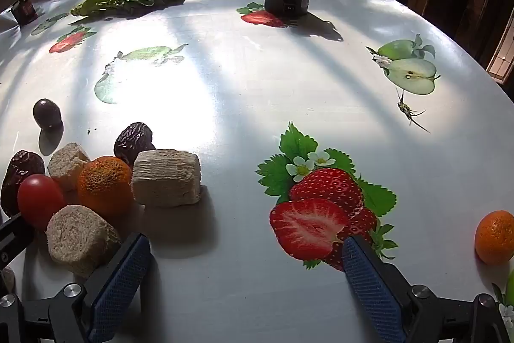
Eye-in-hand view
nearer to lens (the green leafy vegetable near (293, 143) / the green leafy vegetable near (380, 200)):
the green leafy vegetable near (380, 200)
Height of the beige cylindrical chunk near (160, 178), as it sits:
2.6 centimetres
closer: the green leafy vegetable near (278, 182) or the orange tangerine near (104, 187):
the orange tangerine
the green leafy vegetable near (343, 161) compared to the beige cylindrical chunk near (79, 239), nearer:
the beige cylindrical chunk
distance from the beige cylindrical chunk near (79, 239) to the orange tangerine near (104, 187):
2.8 centimetres
